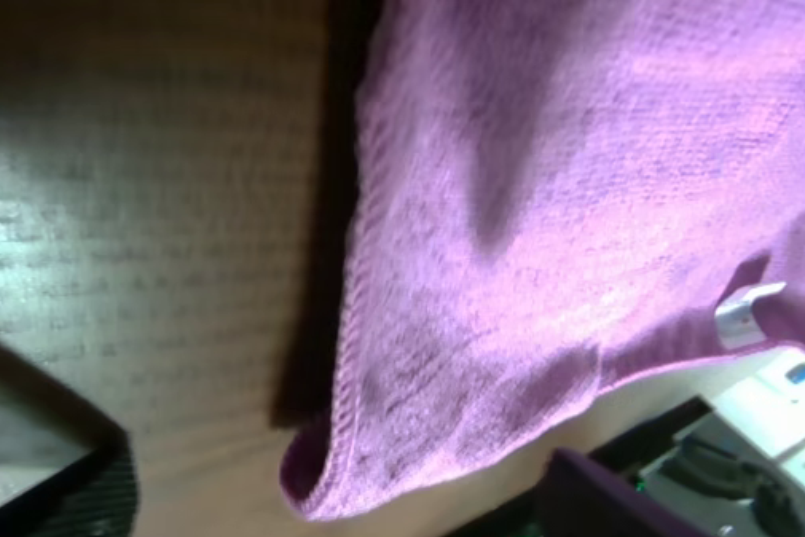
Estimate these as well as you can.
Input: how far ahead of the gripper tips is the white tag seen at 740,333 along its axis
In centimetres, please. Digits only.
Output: 13.9
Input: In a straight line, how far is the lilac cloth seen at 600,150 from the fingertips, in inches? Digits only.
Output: 3.2
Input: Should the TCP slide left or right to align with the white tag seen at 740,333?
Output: right
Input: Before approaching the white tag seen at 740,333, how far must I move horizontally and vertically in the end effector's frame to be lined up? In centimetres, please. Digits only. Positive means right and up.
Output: 19.4, -5.5
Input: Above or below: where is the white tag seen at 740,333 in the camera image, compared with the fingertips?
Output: above
